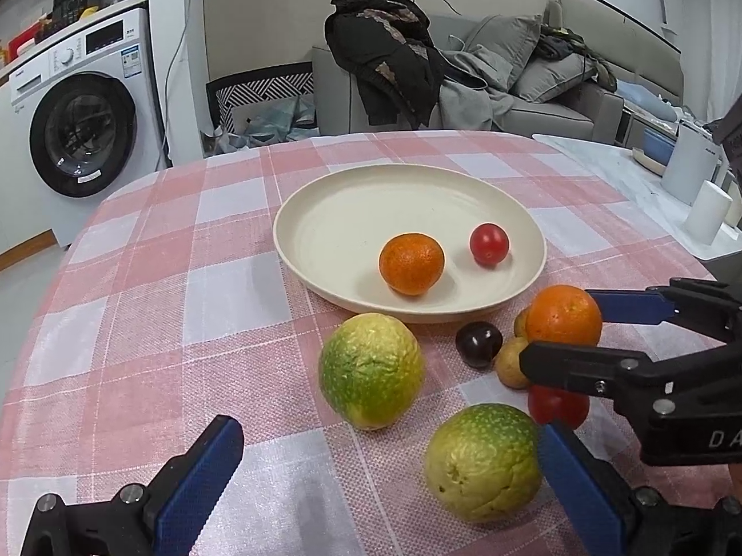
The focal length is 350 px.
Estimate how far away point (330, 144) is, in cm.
41.9
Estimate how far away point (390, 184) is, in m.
0.313
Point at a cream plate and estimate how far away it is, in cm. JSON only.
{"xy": [333, 228], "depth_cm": 26.8}
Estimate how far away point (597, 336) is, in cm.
14.9
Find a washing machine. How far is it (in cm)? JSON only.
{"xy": [114, 135], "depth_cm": 82.2}
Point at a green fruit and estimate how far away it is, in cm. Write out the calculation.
Pixel: (371, 362)
Endpoints: (333, 408), (410, 331)
Span in pixels = sqrt((410 - 333)^2 + (408 - 331)^2) = 109 px
Physical span ≈ 4.6 cm
Distance = focal length * physical span / span in pixels = 350 * 4.6 / 109 = 14.8 cm
